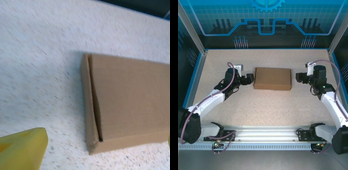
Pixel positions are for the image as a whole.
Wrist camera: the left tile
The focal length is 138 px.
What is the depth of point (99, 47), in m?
0.351
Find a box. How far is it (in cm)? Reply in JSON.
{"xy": [141, 106], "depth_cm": 25.0}
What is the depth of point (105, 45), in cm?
36.3
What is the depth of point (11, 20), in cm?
28.5
